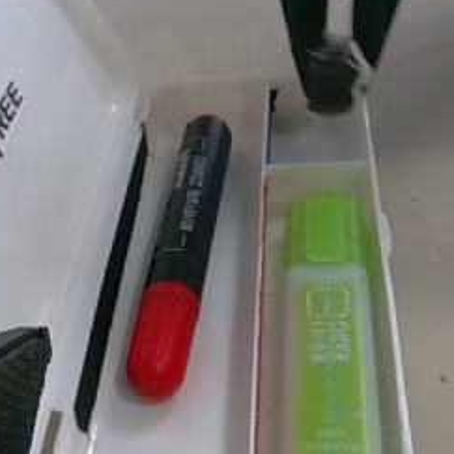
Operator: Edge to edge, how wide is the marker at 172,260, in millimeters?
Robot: My estimate is 17 mm.
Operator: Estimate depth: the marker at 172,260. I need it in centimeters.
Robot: That's 21.9 cm.
